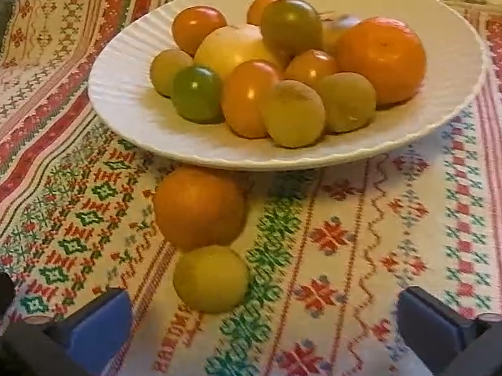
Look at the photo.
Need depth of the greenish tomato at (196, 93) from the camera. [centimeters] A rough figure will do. 22 cm
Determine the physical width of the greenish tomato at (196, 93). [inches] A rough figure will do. 1 in
